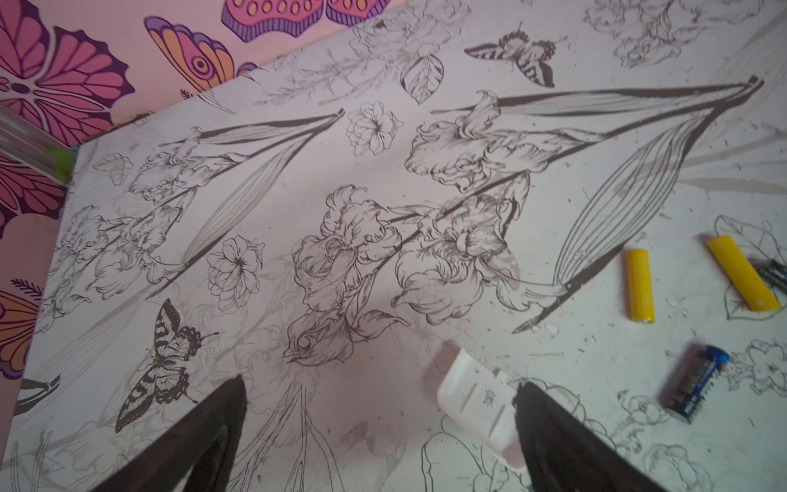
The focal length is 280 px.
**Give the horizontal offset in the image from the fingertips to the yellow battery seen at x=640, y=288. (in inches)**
right: 6.4 inches

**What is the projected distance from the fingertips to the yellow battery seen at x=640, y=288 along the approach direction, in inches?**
around 2.9 inches

